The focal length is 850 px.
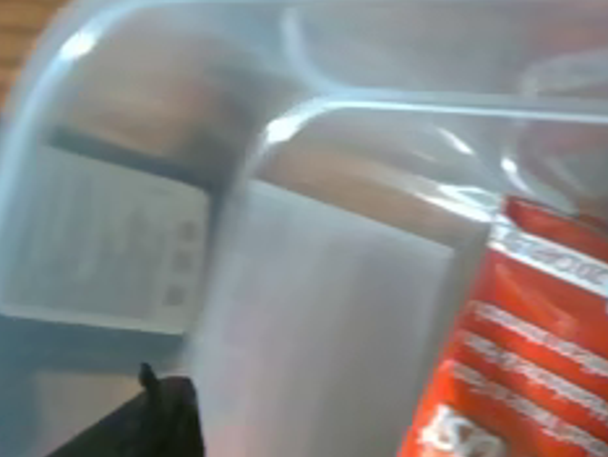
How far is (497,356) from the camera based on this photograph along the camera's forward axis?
0.401ft

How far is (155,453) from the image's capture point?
89mm

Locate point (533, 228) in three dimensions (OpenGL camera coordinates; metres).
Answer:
(0.034, 0.000, -0.124)

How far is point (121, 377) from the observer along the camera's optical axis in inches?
4.89

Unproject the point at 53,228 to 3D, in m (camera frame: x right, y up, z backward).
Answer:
(-0.029, 0.000, -0.112)

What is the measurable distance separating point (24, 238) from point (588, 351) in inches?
2.90

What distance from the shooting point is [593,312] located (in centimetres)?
11.6

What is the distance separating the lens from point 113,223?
11.9 centimetres

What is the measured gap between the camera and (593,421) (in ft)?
0.368

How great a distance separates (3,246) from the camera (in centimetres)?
10.9

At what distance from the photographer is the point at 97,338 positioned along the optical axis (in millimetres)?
121

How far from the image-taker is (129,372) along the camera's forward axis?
12.5 cm

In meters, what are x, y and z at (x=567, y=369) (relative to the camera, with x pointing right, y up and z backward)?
(0.037, -0.020, -0.116)
